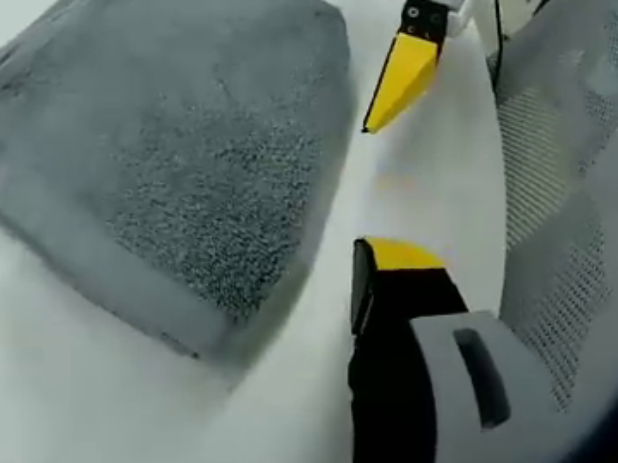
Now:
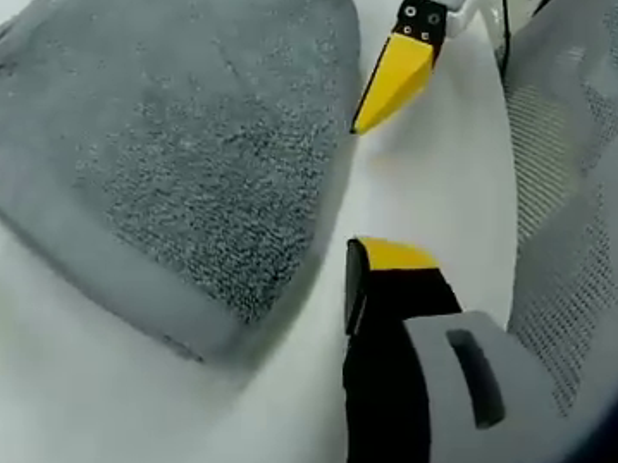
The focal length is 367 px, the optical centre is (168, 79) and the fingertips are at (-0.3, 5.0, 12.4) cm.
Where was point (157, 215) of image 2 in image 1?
[154, 224]
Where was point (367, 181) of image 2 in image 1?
[356, 188]
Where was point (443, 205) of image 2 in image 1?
[433, 210]
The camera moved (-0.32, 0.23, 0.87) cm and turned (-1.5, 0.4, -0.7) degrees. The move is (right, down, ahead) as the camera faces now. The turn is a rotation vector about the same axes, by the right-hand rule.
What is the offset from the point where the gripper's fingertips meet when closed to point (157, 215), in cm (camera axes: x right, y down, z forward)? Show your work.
Match in image 1: (154, 224)
Lens distortion: small
With the camera's turn undone = (154, 224) rotated by (1.5, -0.4, 0.7) degrees = (150, 213)
Shift in x = 150 - 157 = -7 px, too small to triangulate
Estimated depth ≈ 10.9 cm
Right of the camera ≈ -0.3 cm
Down from the camera ≈ 4.2 cm
From the fingertips = (right, down, depth) - fingertips = (-0.3, 4.2, 10.9) - (-0.3, 5.0, 12.4) = (0.0, -0.8, -1.5) cm
Would the fingertips close on that exact spot? yes
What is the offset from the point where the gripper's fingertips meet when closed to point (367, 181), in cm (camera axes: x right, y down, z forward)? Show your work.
Match in image 1: (356, 188)
Lens distortion: too large to triangulate
Estimated depth ≈ 14.9 cm
Right of the camera ≈ 9.3 cm
Down from the camera ≈ 4.8 cm
From the fingertips = (right, down, depth) - fingertips = (9.3, 4.8, 14.9) - (-0.3, 5.0, 12.4) = (9.6, -0.2, 2.5) cm
Would the fingertips close on that exact spot? no
